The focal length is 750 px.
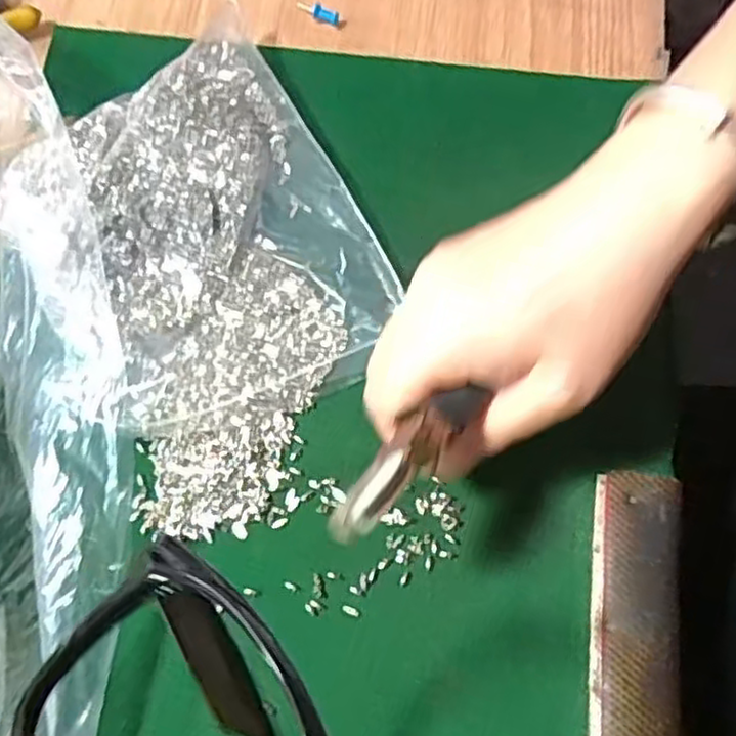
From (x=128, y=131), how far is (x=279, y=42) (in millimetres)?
102

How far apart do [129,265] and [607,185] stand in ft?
0.638

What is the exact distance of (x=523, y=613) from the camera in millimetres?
288

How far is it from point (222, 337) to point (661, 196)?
0.589 feet

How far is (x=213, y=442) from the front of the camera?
0.305m

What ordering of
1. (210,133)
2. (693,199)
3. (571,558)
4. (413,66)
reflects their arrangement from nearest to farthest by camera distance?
(693,199) < (571,558) < (210,133) < (413,66)

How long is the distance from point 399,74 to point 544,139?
8.0 centimetres

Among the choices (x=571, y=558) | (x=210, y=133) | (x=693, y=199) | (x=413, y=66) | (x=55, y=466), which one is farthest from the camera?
(x=413, y=66)

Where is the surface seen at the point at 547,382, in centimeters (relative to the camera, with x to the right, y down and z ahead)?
(5.5, 0.5, 23.0)

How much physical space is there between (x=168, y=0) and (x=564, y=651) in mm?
374

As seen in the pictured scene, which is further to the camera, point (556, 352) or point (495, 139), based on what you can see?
point (495, 139)

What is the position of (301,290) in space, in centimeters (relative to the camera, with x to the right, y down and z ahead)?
(-3.0, -3.4, 33.3)

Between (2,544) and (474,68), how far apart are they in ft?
1.017

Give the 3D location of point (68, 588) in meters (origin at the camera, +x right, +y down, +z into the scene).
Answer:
(-0.106, 0.078, 0.257)

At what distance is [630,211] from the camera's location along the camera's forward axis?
0.234 metres

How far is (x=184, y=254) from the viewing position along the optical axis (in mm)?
326

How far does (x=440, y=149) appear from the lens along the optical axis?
1.218 ft

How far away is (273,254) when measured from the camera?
341 mm

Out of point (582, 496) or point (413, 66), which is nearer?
point (582, 496)

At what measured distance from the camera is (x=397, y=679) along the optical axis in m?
0.279

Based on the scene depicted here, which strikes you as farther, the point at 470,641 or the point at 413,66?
the point at 413,66

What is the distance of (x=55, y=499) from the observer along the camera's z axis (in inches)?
10.43

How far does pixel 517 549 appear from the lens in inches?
11.69
